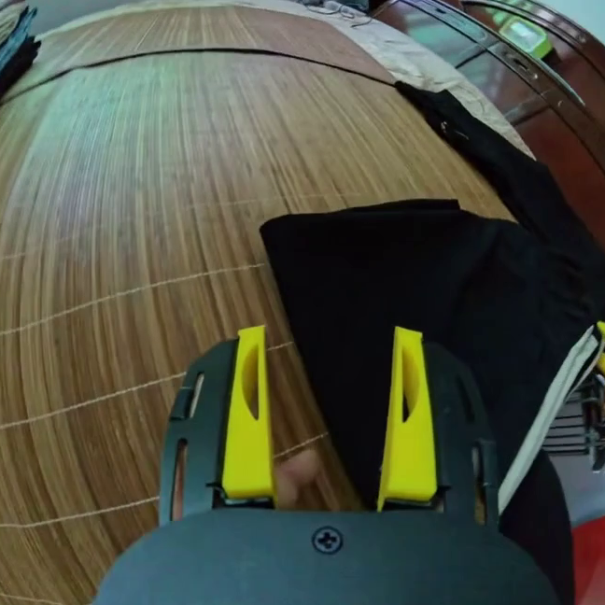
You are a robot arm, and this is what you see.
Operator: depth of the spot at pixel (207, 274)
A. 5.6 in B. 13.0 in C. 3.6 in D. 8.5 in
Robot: D
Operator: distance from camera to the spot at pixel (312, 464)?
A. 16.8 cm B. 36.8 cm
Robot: A
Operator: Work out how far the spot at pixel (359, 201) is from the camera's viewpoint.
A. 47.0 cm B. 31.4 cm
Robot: B
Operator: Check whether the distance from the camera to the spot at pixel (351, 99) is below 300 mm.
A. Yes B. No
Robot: B
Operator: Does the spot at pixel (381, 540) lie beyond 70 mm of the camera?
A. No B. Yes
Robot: A
